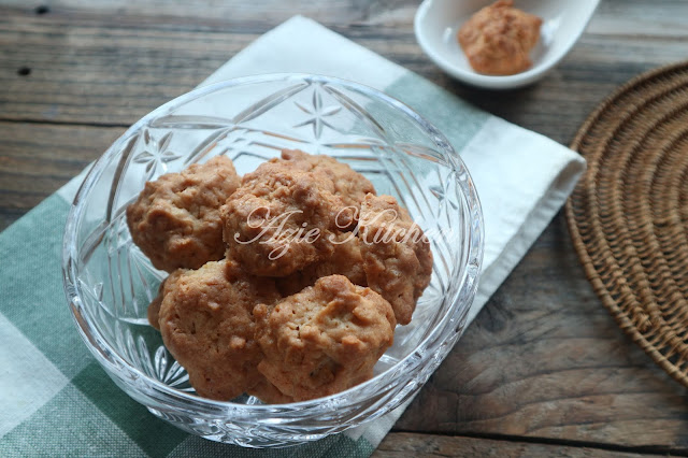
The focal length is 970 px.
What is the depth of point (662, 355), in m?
0.389
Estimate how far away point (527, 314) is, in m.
0.404
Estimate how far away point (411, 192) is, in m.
0.406
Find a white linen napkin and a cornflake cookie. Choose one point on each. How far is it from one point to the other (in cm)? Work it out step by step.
White linen napkin: at (475, 137), depth ≈ 44.0 cm
Cornflake cookie: at (324, 338), depth ≈ 31.9 cm
Difference across the image ≈ 10.2 cm
Depth difference = 44.0 - 31.9 = 12.1 cm
Total distance = √(difference across the image² + depth difference²) = √(10.2² + 12.1²) = 15.8 cm
